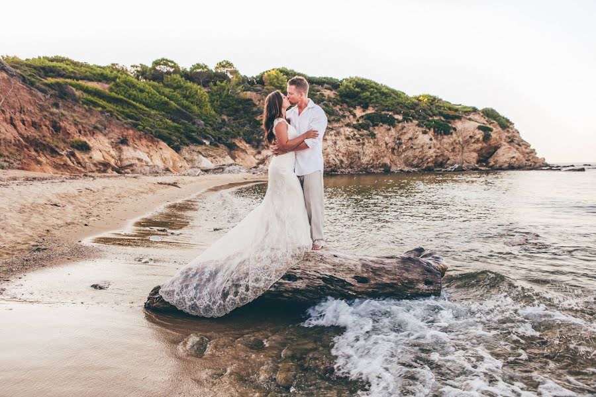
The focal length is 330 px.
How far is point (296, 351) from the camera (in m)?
3.432
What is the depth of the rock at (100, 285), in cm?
472.3
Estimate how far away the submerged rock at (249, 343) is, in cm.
352.1
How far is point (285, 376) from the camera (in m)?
2.963
